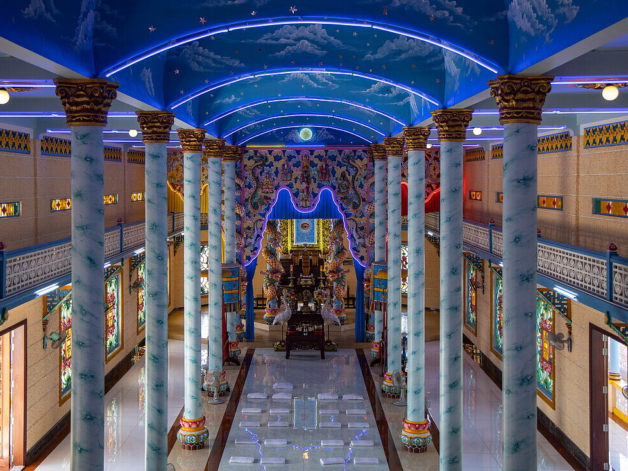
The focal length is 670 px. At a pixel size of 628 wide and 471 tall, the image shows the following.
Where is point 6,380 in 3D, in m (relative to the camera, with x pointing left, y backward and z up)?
(6.01, -12.95, -2.84)

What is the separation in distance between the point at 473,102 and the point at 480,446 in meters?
7.28

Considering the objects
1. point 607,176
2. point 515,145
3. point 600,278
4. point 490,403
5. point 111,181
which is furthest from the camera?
point 111,181

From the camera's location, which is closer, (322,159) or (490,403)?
(490,403)

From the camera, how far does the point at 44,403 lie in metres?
14.3

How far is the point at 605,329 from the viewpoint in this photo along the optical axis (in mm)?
12080

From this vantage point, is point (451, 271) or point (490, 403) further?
point (490, 403)

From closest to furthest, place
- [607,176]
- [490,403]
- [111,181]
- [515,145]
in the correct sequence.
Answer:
[515,145] < [607,176] < [490,403] < [111,181]

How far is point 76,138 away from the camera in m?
7.67

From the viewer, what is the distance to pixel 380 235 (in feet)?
64.2

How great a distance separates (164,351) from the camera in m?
10.6

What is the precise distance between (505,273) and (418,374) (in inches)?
228

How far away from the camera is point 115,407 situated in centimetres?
1619

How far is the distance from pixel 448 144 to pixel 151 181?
190 inches

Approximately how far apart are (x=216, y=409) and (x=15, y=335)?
518 cm

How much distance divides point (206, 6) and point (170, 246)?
19.4m

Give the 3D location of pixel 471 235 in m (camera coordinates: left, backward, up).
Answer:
(-4.35, -18.45, 0.01)

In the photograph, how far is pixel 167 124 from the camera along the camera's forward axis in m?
10.9

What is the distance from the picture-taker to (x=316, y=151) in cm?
2288

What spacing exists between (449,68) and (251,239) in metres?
13.5

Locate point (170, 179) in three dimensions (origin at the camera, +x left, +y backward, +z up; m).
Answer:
(5.60, -25.90, 2.19)

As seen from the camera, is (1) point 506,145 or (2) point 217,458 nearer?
(1) point 506,145

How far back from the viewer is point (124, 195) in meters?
21.8
